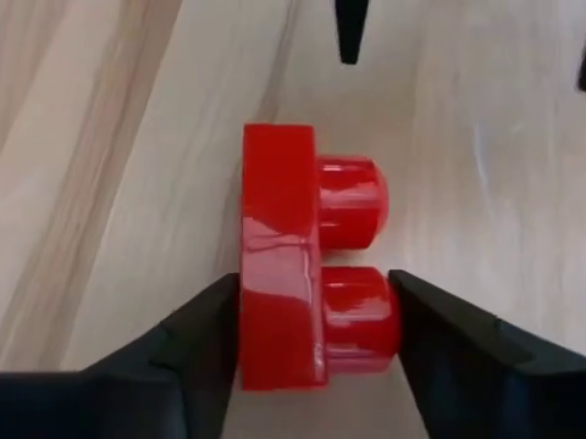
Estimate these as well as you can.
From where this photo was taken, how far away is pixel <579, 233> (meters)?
0.125m
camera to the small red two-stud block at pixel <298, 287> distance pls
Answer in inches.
3.4in
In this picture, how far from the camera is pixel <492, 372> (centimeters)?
6.2cm
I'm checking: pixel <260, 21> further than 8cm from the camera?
yes
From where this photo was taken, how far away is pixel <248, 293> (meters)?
0.086m
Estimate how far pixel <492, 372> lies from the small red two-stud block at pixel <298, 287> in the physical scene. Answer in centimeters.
4.0cm
